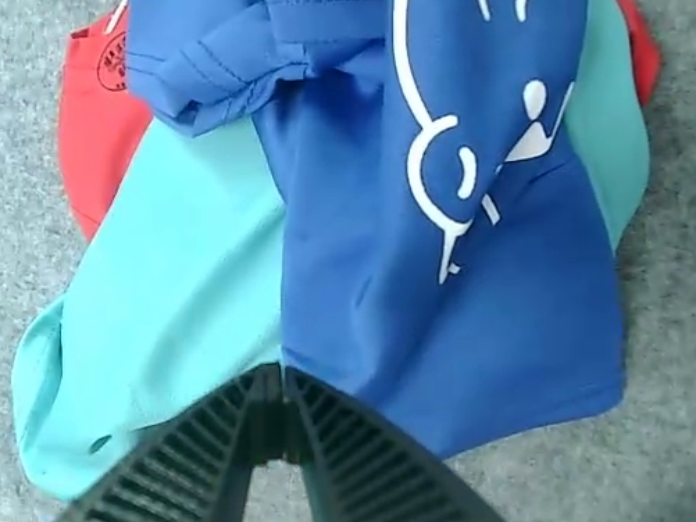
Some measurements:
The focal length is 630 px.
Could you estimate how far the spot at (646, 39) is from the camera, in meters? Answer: 0.223 meters
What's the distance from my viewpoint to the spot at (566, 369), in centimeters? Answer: 22.0 centimeters
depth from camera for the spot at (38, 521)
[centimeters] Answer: 31.5 centimeters
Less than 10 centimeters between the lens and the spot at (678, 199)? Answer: No
